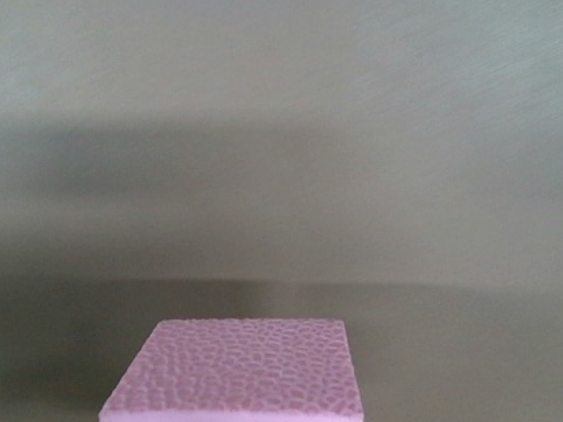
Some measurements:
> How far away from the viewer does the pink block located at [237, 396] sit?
115 mm.
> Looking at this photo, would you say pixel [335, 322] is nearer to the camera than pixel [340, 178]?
Yes.
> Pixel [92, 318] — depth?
243 mm.
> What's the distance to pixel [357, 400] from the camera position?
114 mm.
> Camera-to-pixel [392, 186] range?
222 mm.
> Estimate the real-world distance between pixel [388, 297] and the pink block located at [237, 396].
130 mm.
